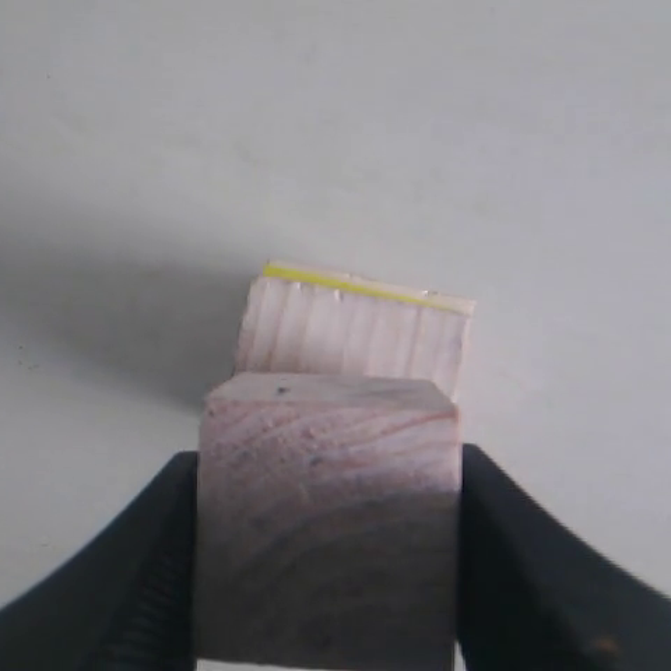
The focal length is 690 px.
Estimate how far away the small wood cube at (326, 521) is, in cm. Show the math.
Real span ~ 3.7 cm
Edge pixels: (199, 517), (456, 527)
Span in the image = sqrt((456 - 199)**2 + (527 - 517)**2) = 257 px
Depth = focal length * real span / span in the image = 690 * 3.7 / 257 = 9.9 cm
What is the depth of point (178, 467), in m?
0.11
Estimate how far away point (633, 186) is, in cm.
33.6
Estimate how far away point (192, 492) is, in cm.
10.5
